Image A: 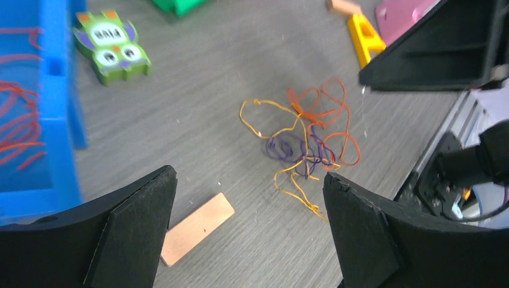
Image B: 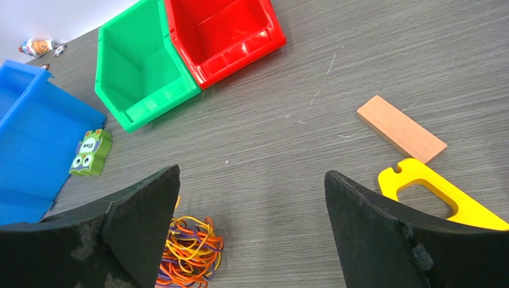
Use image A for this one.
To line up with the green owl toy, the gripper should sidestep left.
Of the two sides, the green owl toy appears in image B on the left.
